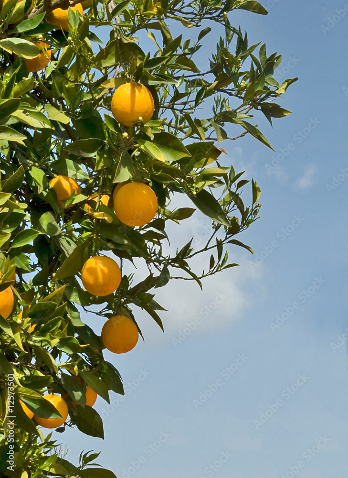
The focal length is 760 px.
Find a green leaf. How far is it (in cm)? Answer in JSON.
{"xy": [164, 147], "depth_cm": 133.4}
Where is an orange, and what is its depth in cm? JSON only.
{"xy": [132, 103], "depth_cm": 125.5}
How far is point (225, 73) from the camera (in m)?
1.664
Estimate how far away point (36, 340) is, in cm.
133.0
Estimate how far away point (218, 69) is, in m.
1.705
